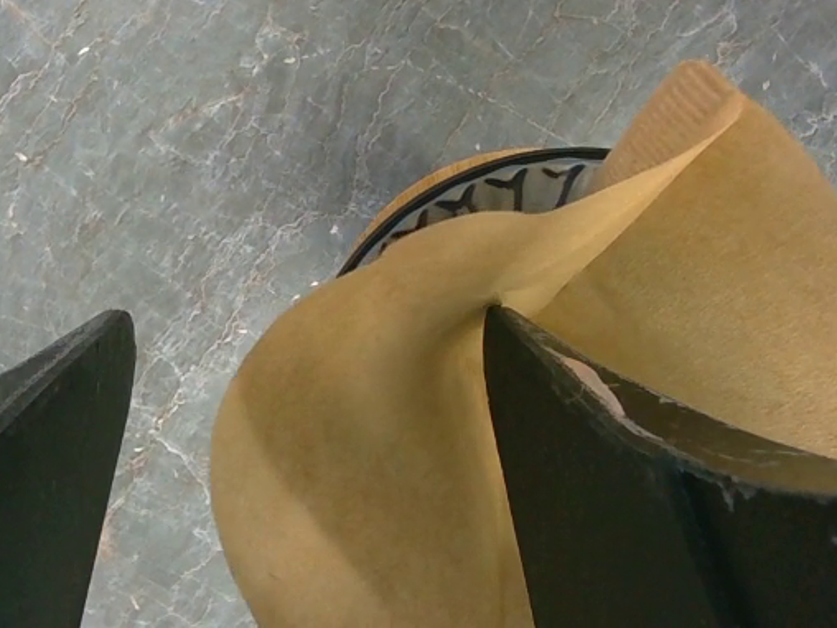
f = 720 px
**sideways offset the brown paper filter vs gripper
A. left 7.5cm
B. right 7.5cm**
B.

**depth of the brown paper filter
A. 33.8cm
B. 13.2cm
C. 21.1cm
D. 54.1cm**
B.

